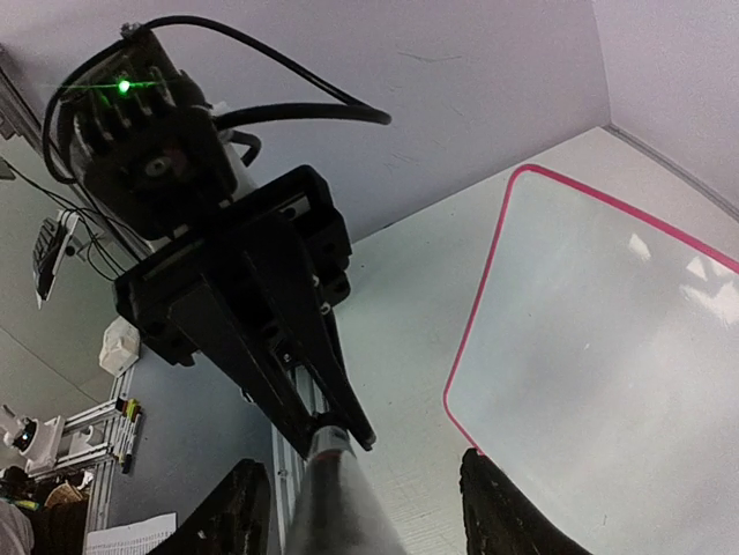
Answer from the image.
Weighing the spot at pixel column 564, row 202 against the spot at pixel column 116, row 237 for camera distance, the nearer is the spot at pixel column 564, row 202.
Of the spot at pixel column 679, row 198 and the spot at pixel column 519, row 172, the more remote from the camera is the spot at pixel column 679, row 198.
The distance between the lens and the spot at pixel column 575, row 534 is 0.277 metres.
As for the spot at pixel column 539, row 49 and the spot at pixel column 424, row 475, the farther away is the spot at pixel column 539, row 49.
